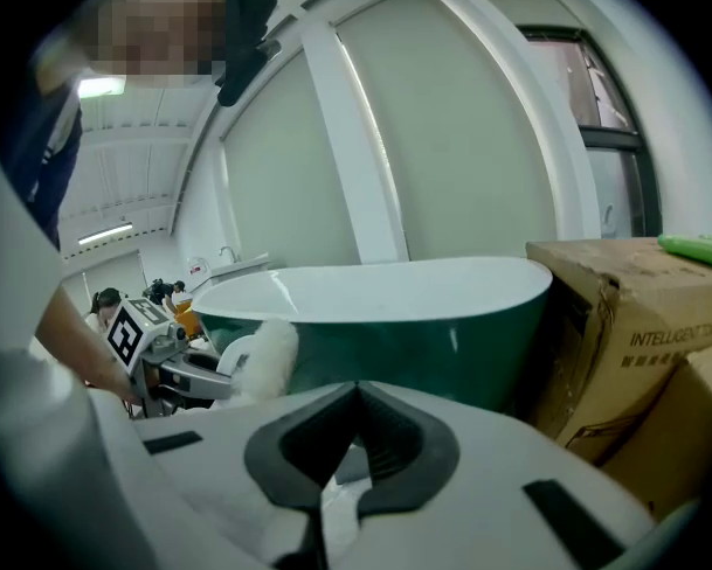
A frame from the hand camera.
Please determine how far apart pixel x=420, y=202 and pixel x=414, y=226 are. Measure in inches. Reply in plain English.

4.9in or so.

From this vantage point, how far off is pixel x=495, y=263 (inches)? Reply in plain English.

Estimated at 19.2in.

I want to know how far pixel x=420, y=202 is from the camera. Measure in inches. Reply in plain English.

Depth: 32.9in.

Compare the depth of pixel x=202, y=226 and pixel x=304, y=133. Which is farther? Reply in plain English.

Pixel x=202, y=226 is the more distant one.

